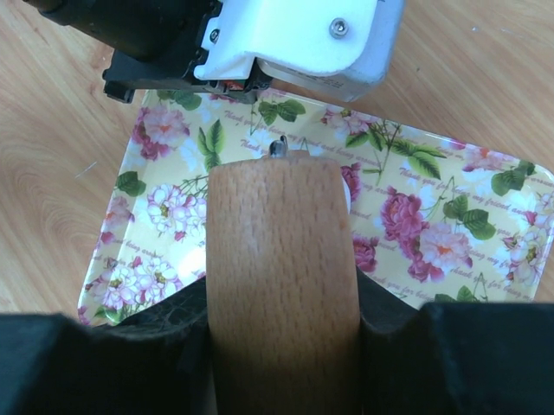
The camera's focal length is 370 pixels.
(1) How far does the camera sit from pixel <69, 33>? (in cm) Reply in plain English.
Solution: From the viewpoint of this photo, pixel <69, 33> is 32.1 centimetres away.
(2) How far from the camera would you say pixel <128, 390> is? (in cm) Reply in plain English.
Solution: Relative to the camera, pixel <128, 390> sits at a depth of 4.8 centimetres.
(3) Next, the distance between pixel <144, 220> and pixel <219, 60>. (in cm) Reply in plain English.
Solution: Pixel <144, 220> and pixel <219, 60> are 19.1 centimetres apart.
